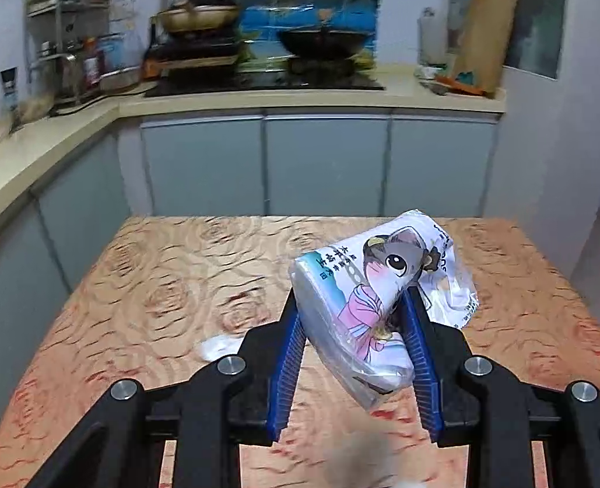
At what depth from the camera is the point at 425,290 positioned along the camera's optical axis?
0.126m

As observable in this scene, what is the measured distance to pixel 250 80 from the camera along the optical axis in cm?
104.0

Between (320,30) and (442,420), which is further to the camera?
(320,30)

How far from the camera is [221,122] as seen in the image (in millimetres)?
934

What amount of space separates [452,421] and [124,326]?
382 millimetres

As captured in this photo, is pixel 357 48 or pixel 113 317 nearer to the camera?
pixel 113 317

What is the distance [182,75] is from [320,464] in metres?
1.234

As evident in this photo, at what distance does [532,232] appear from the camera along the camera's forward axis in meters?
0.906

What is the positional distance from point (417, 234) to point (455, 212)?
1.150 meters

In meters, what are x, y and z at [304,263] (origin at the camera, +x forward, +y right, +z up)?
(0.106, 0.001, -0.006)

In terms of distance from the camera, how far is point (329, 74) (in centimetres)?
113.6

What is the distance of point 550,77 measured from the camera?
0.709 meters

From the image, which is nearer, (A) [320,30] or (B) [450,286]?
(B) [450,286]

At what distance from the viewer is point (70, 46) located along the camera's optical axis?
880 millimetres

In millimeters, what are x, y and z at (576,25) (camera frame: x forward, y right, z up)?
(567, 672, 536)

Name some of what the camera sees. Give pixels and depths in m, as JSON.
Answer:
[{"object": "rose-patterned table", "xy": [146, 290], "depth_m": 0.413}]

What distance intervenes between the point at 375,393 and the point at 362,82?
1110 millimetres

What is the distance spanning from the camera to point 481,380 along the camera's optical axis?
0.066 m
